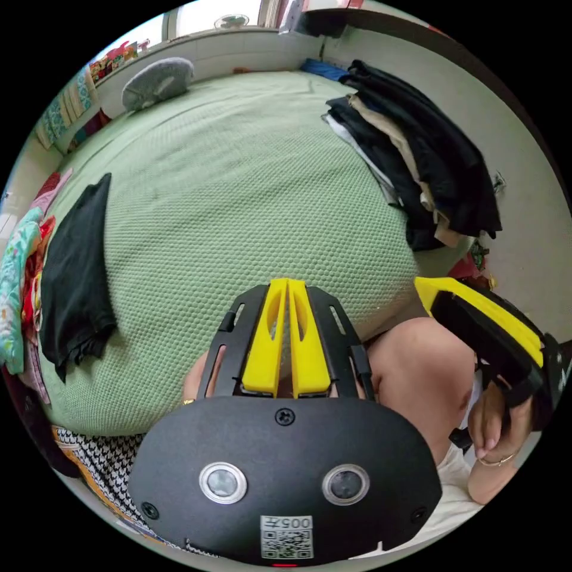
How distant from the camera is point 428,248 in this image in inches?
8.44

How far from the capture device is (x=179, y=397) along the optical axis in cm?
16.5

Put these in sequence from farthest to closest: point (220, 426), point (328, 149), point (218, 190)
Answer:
point (328, 149)
point (218, 190)
point (220, 426)

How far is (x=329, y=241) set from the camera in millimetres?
214

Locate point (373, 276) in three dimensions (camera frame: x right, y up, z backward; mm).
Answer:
(121, 20, -217)

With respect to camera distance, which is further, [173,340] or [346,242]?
[346,242]

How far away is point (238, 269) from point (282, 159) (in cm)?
21.1

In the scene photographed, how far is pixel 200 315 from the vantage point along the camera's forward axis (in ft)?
0.59

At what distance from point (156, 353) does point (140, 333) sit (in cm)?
3.5

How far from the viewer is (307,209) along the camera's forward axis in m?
0.22

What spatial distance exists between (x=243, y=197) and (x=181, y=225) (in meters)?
0.10

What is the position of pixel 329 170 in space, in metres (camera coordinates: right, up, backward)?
(0.071, 0.207, -0.242)

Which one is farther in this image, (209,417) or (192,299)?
(192,299)

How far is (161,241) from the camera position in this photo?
18.9cm

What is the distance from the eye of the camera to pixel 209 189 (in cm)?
21.5

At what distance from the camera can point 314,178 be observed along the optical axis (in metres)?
0.24

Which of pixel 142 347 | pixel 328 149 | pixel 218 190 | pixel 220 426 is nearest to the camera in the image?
pixel 220 426

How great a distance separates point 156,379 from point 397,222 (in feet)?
1.44

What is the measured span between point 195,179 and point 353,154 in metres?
0.30

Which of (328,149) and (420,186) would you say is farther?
(328,149)

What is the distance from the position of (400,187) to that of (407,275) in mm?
148

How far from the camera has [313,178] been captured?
0.777 ft

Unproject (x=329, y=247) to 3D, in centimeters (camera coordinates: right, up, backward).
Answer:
(5.5, 5.6, -21.2)
